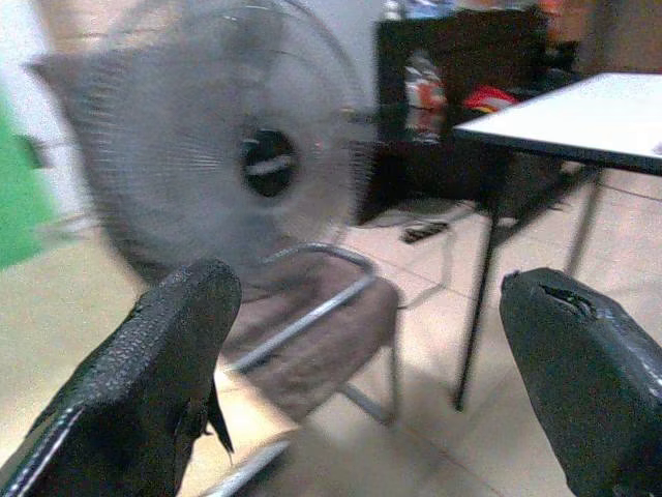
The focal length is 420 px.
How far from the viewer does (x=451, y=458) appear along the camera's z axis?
2.791ft

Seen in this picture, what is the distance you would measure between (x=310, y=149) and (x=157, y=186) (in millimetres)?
199

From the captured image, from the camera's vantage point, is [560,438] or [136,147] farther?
[136,147]

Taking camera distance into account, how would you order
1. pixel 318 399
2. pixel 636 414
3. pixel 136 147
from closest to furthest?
1. pixel 636 414
2. pixel 136 147
3. pixel 318 399

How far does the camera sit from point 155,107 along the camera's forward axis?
461mm

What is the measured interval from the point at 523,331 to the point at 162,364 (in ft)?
0.231

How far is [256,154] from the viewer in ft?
1.703

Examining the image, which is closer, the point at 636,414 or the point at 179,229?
the point at 636,414

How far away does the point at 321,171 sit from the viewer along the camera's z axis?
57.8 centimetres

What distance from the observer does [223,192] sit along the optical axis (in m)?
0.510

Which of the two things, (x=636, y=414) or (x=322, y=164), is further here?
(x=322, y=164)

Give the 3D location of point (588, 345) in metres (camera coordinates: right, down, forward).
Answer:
(0.042, 0.016, 0.069)

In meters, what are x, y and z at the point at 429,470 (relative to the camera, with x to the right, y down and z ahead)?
(0.191, 0.445, 0.837)

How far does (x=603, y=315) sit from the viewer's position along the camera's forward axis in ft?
0.224

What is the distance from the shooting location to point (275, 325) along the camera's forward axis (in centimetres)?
67.5

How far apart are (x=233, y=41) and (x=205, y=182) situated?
0.550 ft

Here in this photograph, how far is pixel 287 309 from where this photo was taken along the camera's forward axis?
696 mm

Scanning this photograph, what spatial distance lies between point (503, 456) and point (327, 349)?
482 millimetres

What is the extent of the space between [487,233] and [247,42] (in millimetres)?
532

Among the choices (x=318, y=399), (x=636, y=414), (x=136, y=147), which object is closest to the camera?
(x=636, y=414)

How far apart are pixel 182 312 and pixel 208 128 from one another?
0.460 metres

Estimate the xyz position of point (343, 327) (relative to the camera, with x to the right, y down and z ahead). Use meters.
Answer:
(0.015, 0.128, 0.677)

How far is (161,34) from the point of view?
44.7 centimetres
